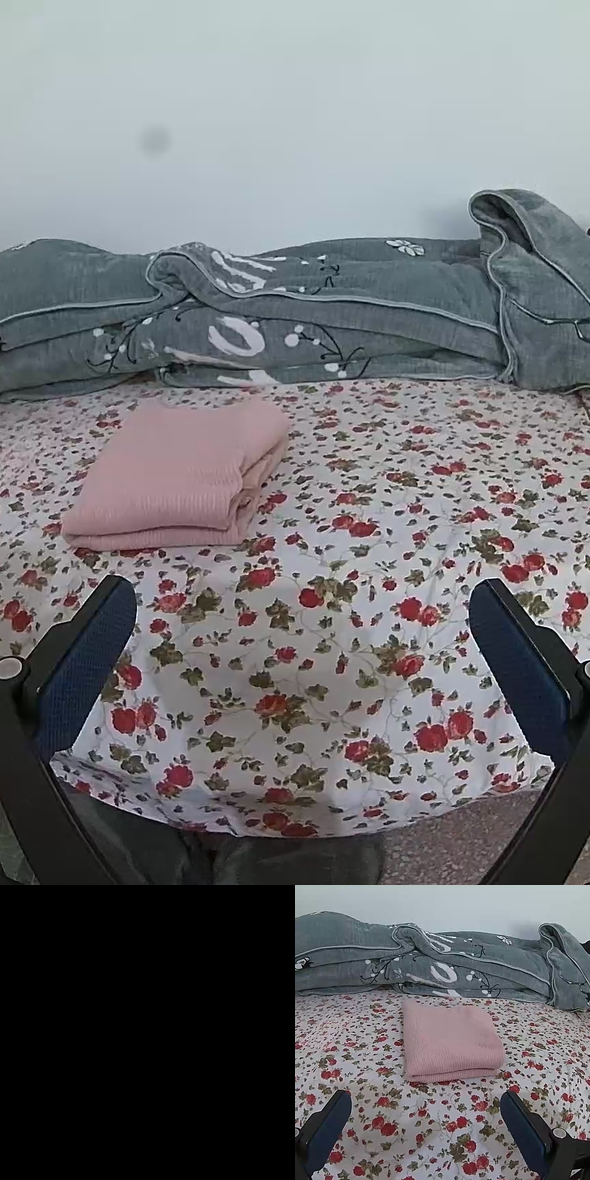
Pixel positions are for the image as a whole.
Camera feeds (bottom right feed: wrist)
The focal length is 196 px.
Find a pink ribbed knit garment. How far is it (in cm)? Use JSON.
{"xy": [452, 1040], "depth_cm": 36.4}
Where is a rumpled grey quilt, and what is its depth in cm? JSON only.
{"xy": [378, 958], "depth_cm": 63.1}
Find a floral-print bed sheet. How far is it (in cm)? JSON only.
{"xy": [303, 1059], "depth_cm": 37.0}
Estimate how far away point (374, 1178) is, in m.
0.23
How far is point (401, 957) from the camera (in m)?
0.64
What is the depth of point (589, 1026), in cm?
57.9
